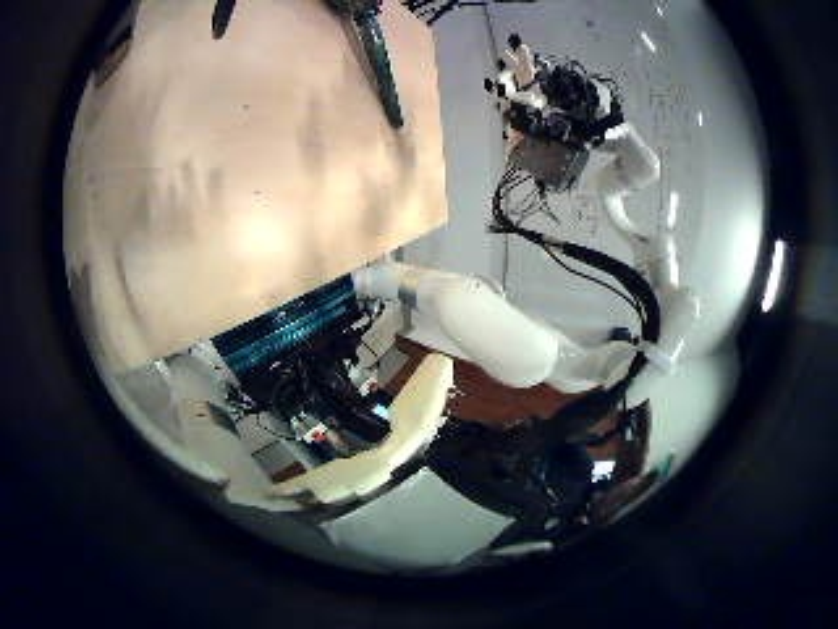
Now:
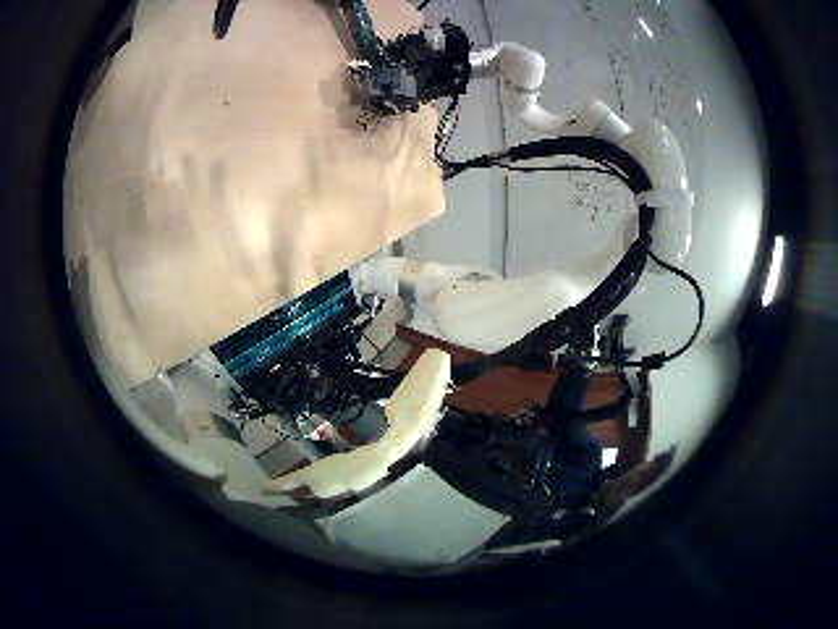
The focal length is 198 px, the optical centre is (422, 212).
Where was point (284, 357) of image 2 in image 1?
[283, 356]
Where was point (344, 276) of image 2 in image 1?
[346, 279]
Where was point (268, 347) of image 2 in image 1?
[268, 344]
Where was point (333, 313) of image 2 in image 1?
[334, 315]
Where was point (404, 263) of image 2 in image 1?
[406, 270]
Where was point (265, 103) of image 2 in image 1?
[278, 106]
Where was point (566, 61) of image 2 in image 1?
hidden
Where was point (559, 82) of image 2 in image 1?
hidden
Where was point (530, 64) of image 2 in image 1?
moved
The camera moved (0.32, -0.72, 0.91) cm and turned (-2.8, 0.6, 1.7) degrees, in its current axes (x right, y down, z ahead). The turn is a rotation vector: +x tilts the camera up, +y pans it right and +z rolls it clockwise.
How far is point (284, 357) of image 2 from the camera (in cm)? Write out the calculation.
Same point in image 1: (283, 356)
Lens distortion: too large to triangulate
Depth by eye ≈ 27.9 cm
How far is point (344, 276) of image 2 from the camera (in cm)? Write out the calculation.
Same point in image 1: (346, 279)
Lens distortion: small
Corrected for the turn = (346, 279) rotated by (2.8, -0.6, -1.7) degrees = (347, 271)
Parallax in y = 271 − 276 = -5 px, too small to triangulate
Depth by eye ≈ 41.3 cm
